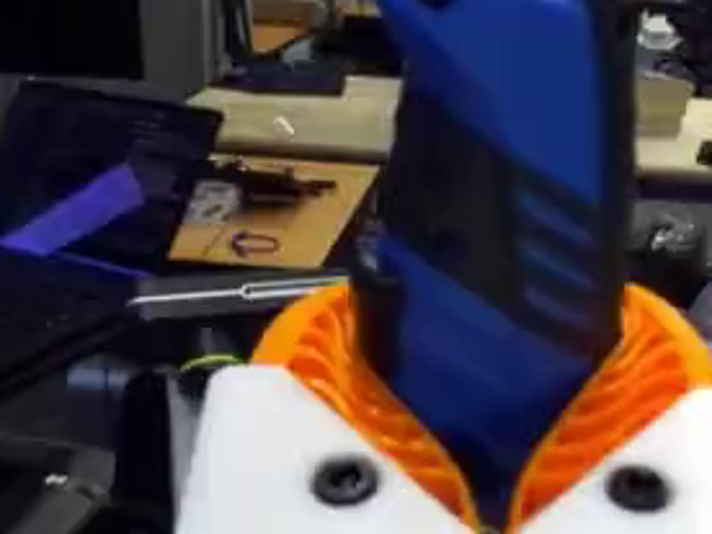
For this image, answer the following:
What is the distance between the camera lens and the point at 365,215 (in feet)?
5.314

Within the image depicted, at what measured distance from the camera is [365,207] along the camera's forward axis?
1.632 m

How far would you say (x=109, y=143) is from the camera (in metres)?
1.068

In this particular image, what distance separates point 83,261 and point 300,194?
0.652 m

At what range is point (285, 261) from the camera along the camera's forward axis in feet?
4.445

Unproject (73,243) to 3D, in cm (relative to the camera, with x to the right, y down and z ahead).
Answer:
(-29.3, -2.6, 103.5)

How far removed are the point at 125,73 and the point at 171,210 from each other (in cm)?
79.1

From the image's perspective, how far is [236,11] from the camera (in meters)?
2.861

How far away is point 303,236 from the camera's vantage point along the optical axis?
145.5 centimetres

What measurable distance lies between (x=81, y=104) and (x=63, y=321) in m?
0.311

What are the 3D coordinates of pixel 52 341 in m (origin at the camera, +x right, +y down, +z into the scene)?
(-0.262, 0.064, 0.869)

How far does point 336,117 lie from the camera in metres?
2.153

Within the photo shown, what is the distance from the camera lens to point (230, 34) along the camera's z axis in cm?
286.7

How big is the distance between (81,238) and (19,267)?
0.066 metres

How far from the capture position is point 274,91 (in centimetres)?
242.2

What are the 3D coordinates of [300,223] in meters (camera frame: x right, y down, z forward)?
(-0.084, -0.070, 1.502)
